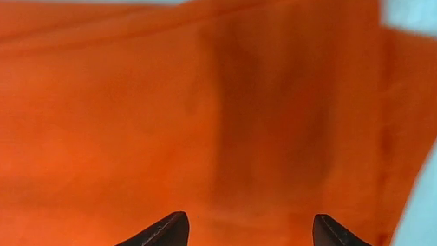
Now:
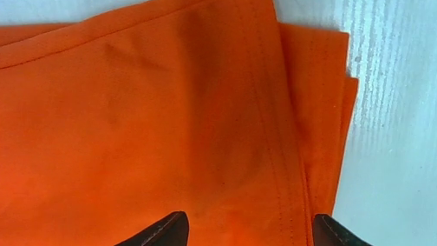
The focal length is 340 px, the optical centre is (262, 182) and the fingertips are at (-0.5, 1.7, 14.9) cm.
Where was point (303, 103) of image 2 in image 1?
[391, 113]
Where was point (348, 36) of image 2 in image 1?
out of view
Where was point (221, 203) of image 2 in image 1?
[285, 205]
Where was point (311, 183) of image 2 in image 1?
[384, 196]
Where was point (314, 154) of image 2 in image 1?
[392, 166]
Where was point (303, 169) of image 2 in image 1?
[377, 181]
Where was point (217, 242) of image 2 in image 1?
[273, 243]
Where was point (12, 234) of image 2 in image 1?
[72, 208]
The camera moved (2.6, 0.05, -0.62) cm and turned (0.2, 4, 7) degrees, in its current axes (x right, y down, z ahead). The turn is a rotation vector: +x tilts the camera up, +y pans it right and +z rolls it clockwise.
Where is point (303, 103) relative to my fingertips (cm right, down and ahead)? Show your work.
In image 1: (391, 113)
Lens distortion: small
Corrected for the turn = (391, 113) rotated by (-0.2, -4, -7) degrees = (355, 102)
Disparity in x = 355 - 303 = 52 px
Pixels from centre = 355 - 262 = 93 px
Depth = (focal length · move right - pixels from centre · move ahead) / disparity = (340 · 2.6 - 93 · (-0.62)) / 52 = (884 - (-57.66)) / 52 = 941.66 / 52 = 18.1 cm
Right of the camera = (x - centre x) · depth / focal length = (303 - 262) · 18.1 / 340 = 2.2 cm
Down from the camera = (y - centre y) · depth / focal length = (103 - 182) · 18.1 / 340 = -4.2 cm
From the fingertips = (right, down, depth) - fingertips = (2.2, -4.2, 18.1) - (-0.5, 1.7, 14.9) = (2.7, -5.9, 3.2) cm
Between the fingers? no
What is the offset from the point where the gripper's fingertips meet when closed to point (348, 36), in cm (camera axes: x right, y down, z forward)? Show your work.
In image 1: out of view, so can't triangulate
Estimated depth ≈ 16.3 cm
Right of the camera = (x - centre x) · depth / focal length = (348 - 262) · 16.3 / 340 = 4.1 cm
Down from the camera = (y - centre y) · depth / focal length = (36 - 182) · 16.3 / 340 = -7.0 cm
From the fingertips = (right, down, depth) - fingertips = (4.1, -7.0, 16.3) - (-0.5, 1.7, 14.9) = (4.6, -8.7, 1.4) cm
Between the fingers? no
